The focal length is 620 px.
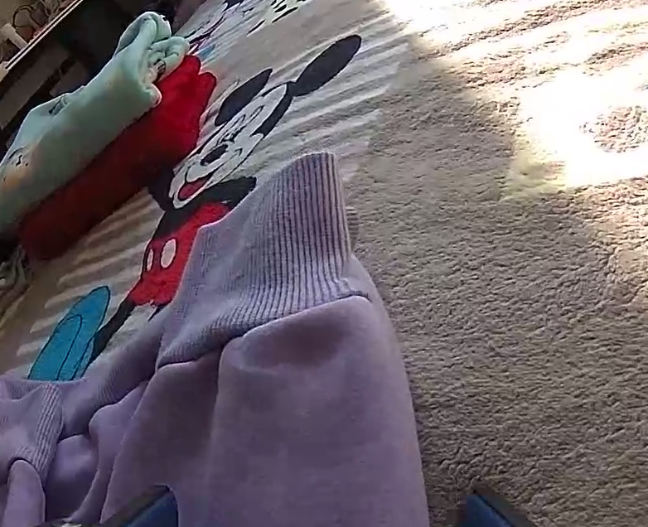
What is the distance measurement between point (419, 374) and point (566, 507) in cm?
6.6

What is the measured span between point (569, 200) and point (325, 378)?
108 millimetres

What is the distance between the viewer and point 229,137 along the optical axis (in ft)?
1.432

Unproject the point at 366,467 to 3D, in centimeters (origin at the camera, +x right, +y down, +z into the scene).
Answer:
(0.9, 4.4, 12.7)

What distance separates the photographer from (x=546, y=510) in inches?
5.11

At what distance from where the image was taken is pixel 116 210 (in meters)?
0.500

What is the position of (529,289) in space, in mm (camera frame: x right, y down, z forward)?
(62, 7, 180)

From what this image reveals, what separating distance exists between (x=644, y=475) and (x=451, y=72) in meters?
0.233

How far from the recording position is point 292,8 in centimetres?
64.0

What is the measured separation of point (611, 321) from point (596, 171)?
6.4 centimetres

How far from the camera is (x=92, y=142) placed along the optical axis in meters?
0.474

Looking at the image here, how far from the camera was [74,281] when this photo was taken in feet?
1.479

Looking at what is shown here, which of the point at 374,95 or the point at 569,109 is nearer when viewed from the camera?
the point at 569,109

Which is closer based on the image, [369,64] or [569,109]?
[569,109]

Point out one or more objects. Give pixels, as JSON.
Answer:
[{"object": "desk", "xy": [62, 41]}]

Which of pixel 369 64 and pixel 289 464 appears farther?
pixel 369 64

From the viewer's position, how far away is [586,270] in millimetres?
171

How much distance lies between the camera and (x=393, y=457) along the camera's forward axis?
0.128 m
